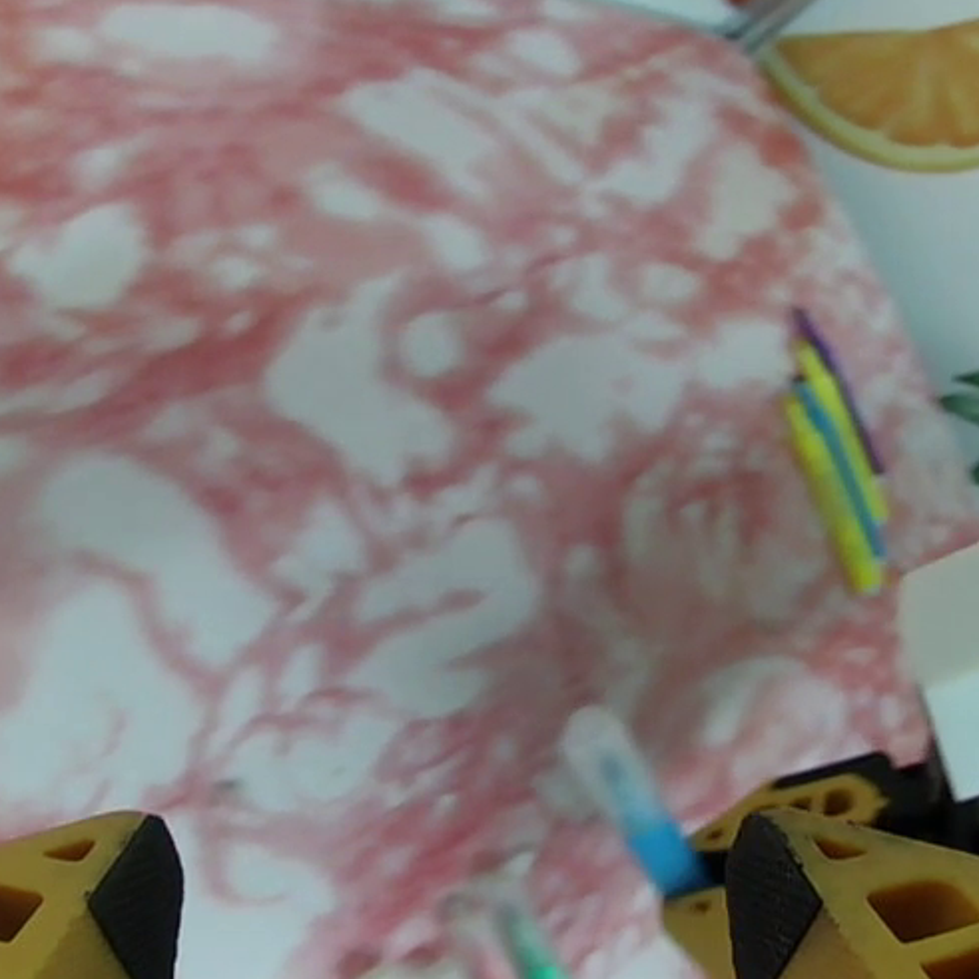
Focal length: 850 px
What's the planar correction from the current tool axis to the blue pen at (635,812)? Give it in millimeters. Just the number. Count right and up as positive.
[45, -93]
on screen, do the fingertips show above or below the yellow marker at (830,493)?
below
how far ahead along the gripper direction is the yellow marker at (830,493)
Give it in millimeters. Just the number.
316
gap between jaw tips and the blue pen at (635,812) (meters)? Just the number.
0.129
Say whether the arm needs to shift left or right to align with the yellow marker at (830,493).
right
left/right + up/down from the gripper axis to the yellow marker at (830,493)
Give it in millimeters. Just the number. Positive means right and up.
[208, -138]
